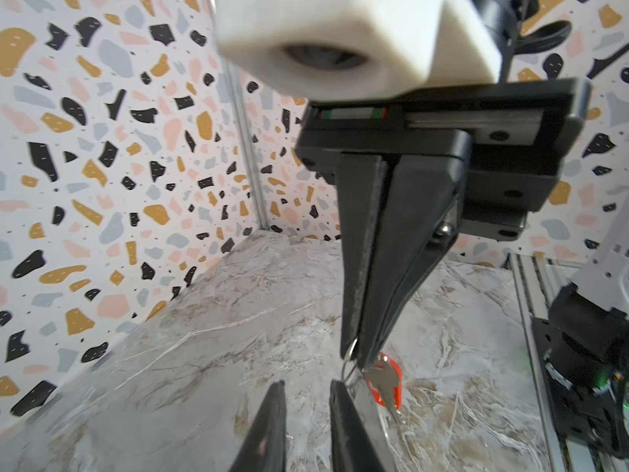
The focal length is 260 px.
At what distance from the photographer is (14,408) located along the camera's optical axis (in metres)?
0.42

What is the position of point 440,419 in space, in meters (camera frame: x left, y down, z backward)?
(-0.176, 0.240, -0.361)

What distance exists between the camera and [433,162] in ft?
0.30

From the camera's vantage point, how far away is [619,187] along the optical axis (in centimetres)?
52.6

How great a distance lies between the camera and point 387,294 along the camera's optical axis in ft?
0.33

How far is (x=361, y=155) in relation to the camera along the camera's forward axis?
104 mm

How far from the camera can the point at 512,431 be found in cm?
34.1

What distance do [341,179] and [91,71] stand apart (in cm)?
61.5

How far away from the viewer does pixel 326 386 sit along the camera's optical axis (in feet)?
1.36

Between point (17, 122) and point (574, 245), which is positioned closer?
point (17, 122)

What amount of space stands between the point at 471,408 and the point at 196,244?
2.241 feet

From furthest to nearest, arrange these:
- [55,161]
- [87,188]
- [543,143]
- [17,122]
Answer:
[87,188] > [55,161] > [17,122] > [543,143]

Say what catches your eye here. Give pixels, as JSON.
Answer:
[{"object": "thin wire ring", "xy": [346, 370]}]

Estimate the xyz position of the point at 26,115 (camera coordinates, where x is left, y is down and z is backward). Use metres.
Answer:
(0.453, -0.178, -0.413)

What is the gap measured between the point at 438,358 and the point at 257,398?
30.5 cm

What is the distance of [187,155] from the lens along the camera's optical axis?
669 millimetres

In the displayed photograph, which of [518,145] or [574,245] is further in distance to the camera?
[574,245]

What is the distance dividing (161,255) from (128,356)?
8.65 inches
